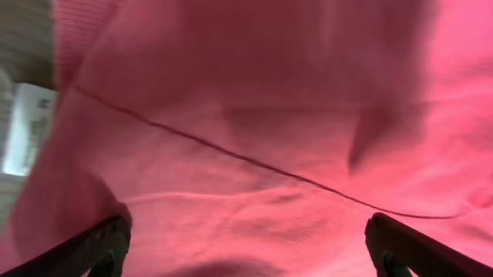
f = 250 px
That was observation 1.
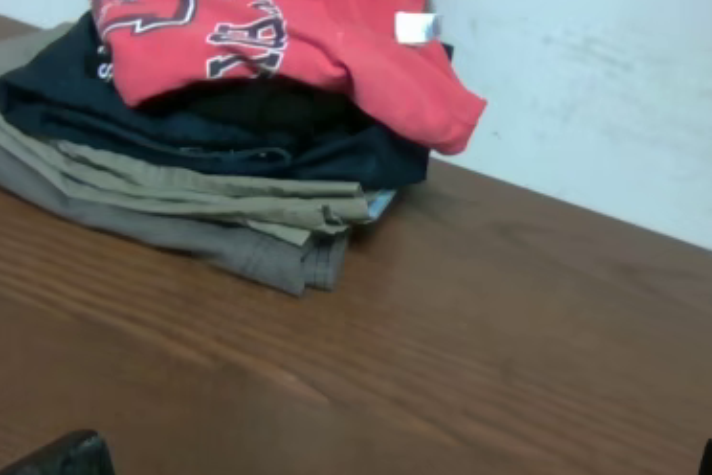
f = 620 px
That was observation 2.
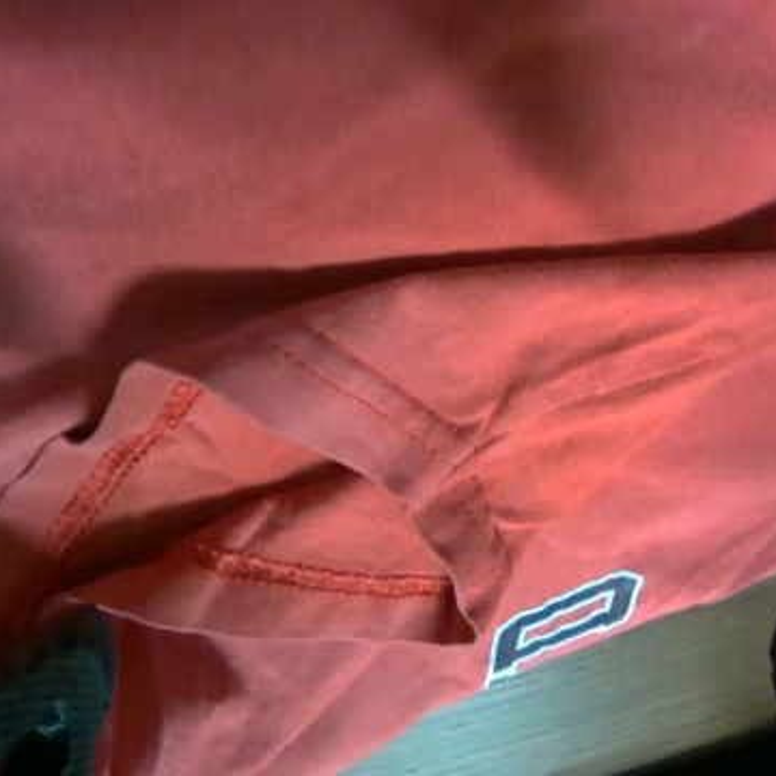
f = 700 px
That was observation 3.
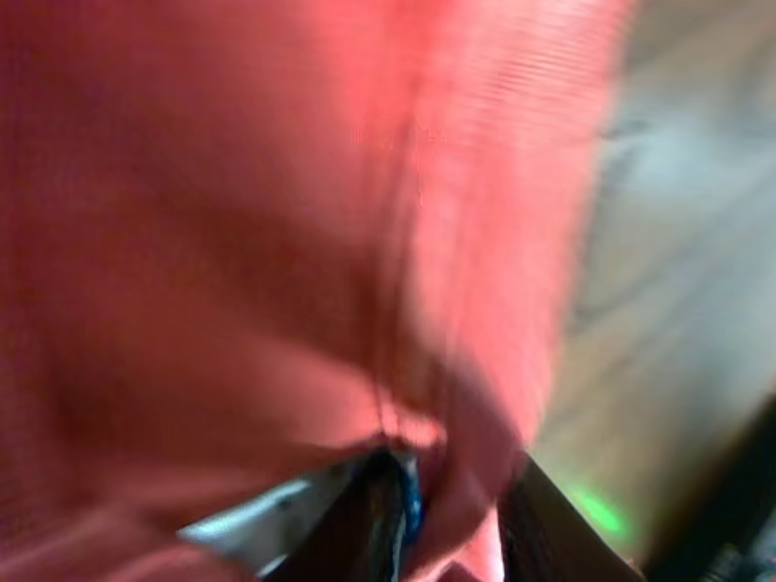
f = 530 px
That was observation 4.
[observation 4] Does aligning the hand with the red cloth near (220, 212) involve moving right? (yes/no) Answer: no
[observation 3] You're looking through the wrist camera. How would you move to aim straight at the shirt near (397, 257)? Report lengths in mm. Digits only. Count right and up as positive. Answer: (-8, +38)
